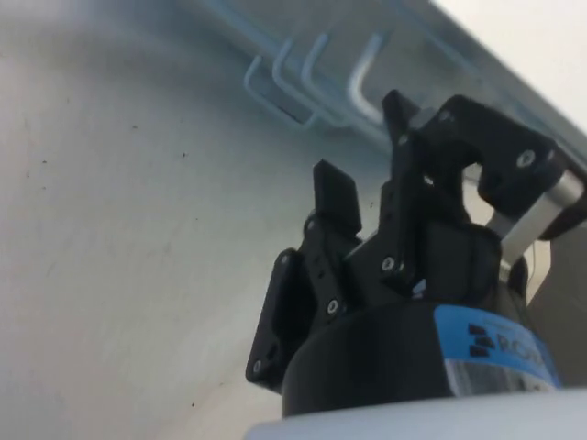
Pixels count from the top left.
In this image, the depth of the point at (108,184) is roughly 0.49 m.
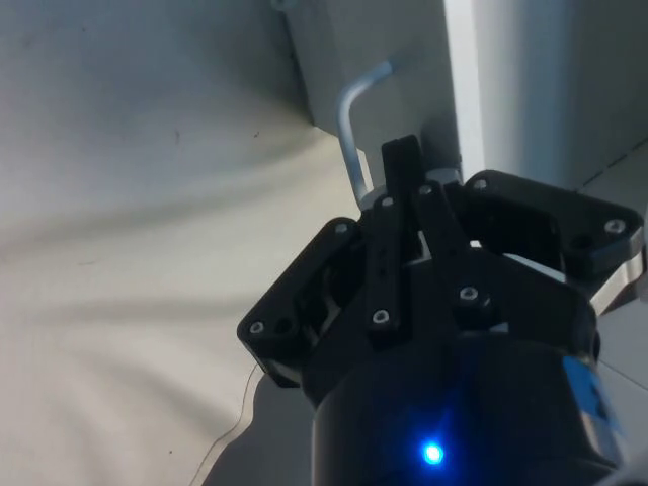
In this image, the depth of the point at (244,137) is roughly 0.54 m.
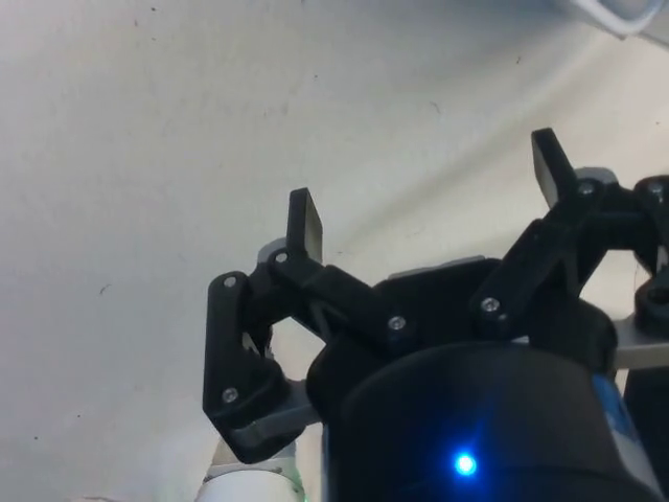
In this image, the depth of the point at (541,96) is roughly 0.56 m.
